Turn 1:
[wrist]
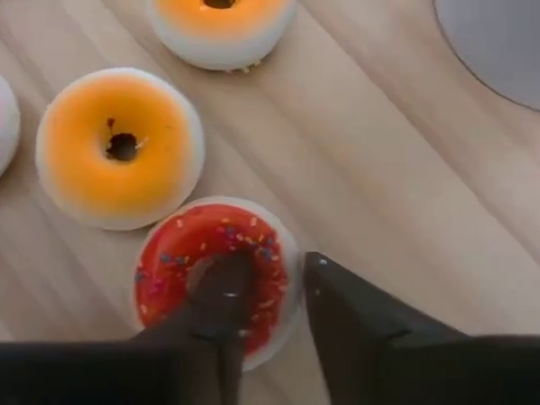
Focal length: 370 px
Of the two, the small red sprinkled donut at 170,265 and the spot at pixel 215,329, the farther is the small red sprinkled donut at 170,265.
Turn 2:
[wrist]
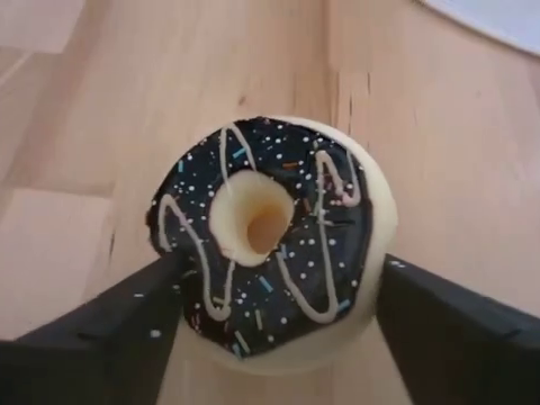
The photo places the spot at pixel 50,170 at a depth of 15cm.
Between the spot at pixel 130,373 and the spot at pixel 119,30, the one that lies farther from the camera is the spot at pixel 119,30.
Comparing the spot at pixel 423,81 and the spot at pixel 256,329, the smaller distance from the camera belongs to the spot at pixel 256,329.
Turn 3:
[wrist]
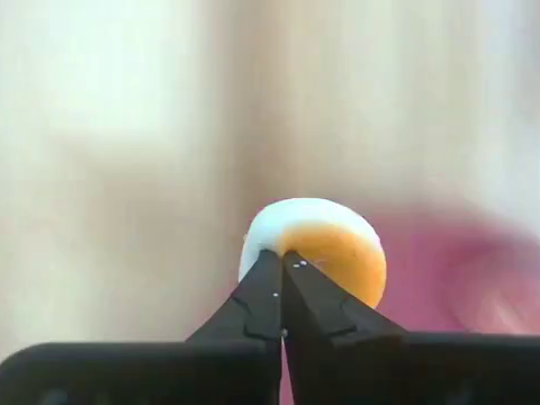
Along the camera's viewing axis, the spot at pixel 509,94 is 17cm out.
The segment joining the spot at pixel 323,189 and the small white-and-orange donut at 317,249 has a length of 6cm.
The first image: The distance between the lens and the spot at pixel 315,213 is 12cm.
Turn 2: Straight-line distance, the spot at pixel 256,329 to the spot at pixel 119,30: 18cm.
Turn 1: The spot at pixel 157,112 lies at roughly 10cm from the camera.
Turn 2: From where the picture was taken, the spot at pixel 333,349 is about 9cm away.
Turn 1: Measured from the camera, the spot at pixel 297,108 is 13cm away.
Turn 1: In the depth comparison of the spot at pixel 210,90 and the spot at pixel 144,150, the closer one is the spot at pixel 144,150.
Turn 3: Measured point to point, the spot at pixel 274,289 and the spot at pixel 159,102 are 11cm apart.
